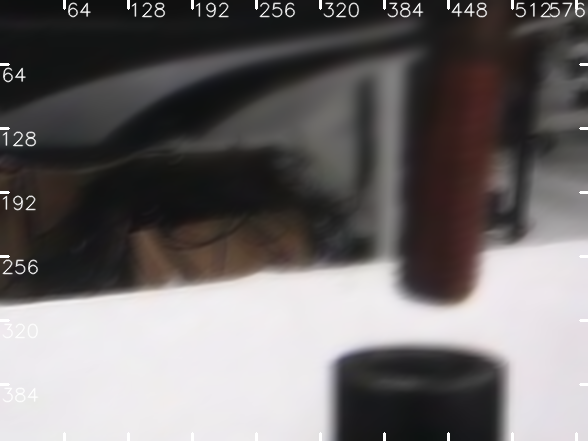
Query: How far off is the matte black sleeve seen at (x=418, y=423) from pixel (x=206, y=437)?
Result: Approximately 53.4 cm.
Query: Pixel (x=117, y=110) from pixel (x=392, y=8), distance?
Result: Roughly 4.6 cm.
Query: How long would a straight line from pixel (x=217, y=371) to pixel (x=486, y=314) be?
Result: Looks like 18.3 cm.
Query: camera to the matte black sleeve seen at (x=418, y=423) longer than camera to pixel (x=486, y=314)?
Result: nope
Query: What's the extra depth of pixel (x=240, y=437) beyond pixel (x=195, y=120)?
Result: My estimate is 46.7 cm.
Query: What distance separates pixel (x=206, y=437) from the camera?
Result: Close to 62.6 cm.
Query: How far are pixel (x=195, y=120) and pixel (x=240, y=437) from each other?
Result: My estimate is 48.6 cm.
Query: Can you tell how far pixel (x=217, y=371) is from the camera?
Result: That's 68.2 cm.
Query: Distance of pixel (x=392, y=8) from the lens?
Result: 11.1 cm, roughly.
